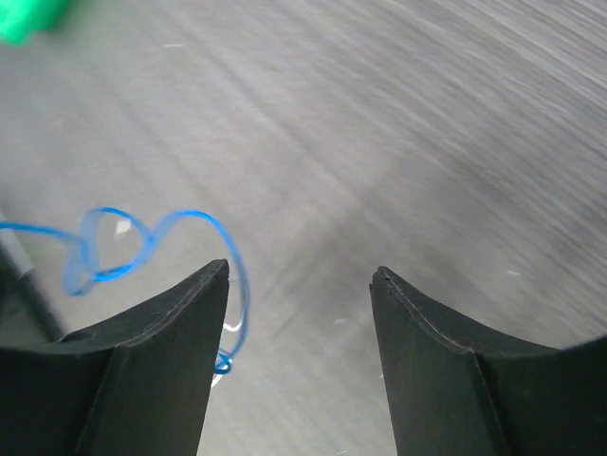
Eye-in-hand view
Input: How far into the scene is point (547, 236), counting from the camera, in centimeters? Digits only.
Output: 15.8
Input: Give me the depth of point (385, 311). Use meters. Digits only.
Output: 0.126
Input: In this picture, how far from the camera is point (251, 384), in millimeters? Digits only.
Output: 216
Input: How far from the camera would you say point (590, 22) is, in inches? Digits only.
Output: 6.0
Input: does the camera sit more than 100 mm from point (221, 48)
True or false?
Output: true
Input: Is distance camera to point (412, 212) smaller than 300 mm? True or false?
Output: true
